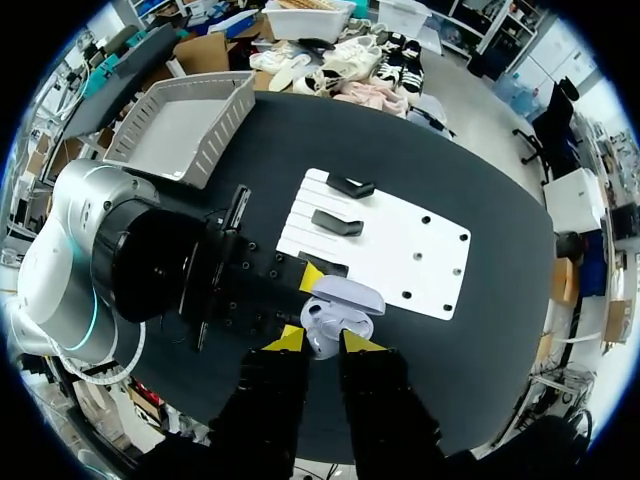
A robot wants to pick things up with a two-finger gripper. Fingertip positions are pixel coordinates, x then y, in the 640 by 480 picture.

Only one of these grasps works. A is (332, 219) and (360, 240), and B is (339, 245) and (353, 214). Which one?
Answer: B

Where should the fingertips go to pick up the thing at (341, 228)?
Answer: [[331, 241], [339, 213]]

